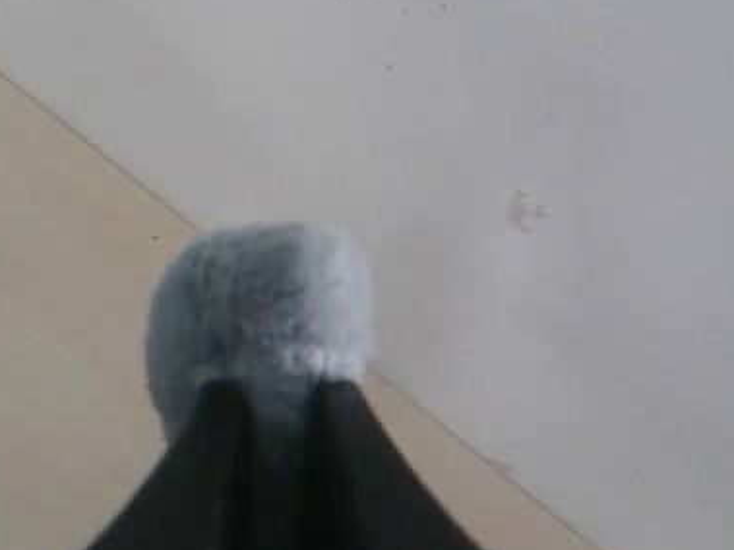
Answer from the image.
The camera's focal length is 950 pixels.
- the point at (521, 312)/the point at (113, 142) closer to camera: The point at (521, 312)
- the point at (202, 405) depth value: 0.107m
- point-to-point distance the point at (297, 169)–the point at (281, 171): 0.021m
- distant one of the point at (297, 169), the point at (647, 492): The point at (297, 169)
